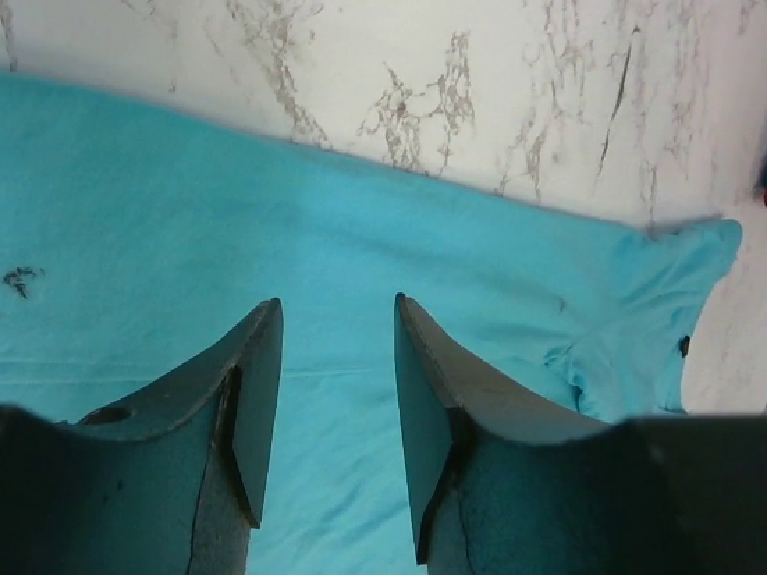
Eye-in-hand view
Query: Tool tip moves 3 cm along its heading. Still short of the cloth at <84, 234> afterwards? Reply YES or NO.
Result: YES.
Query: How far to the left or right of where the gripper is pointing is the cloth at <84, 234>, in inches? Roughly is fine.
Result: Left by 4 in.
